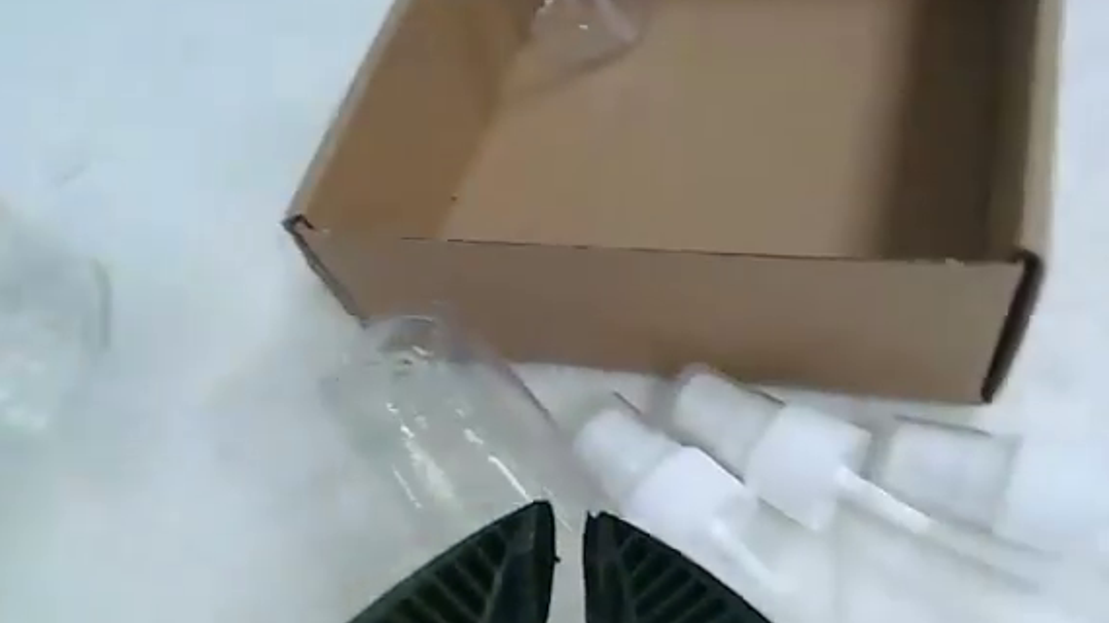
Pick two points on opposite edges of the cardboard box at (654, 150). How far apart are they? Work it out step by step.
Actual size ≈ 19.6 cm
Edges: (328, 132), (1049, 173)
Apparent size = √((1049 − 328)² + (173 − 132)²) = 722 px
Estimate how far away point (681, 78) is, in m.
0.34
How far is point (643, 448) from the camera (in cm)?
24.2
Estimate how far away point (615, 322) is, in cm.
25.1
